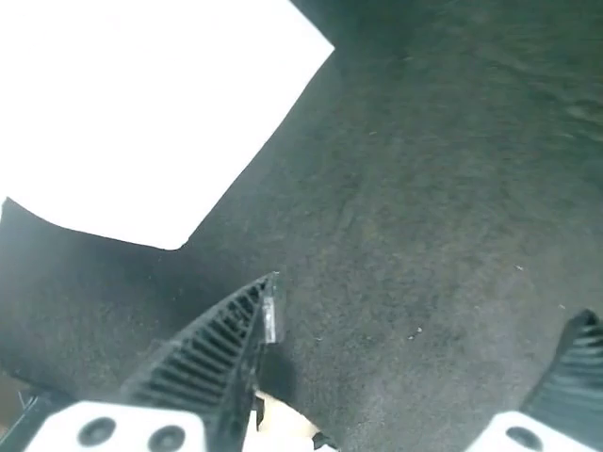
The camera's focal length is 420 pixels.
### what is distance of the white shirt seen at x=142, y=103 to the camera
Depth: 186 millimeters.

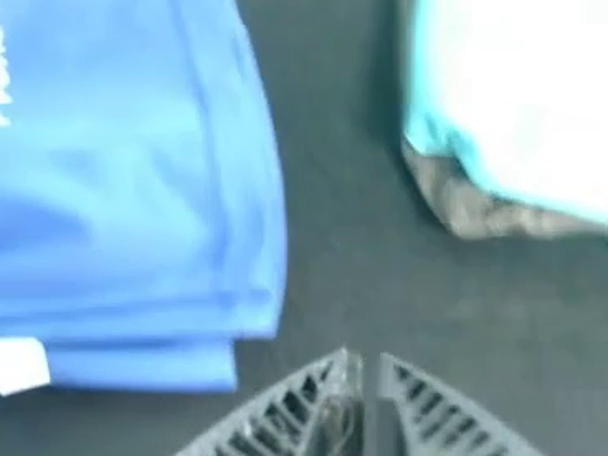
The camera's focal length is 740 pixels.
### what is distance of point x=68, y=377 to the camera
Depth: 251 millimeters.

